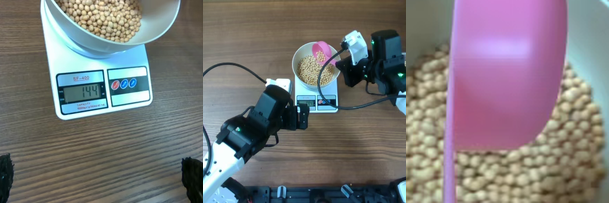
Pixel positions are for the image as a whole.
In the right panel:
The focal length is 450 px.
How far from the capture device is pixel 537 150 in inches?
9.68

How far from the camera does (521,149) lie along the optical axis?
24.7 cm

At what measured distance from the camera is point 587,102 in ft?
0.826

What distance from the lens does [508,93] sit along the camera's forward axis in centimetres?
10.6

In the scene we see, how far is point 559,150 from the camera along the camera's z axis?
0.802 feet

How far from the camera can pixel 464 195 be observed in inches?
9.16

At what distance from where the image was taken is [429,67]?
261mm

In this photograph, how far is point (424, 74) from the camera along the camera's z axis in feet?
0.854

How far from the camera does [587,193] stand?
9.17 inches

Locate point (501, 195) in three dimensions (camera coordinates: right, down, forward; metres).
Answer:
(-0.004, 0.049, 0.235)
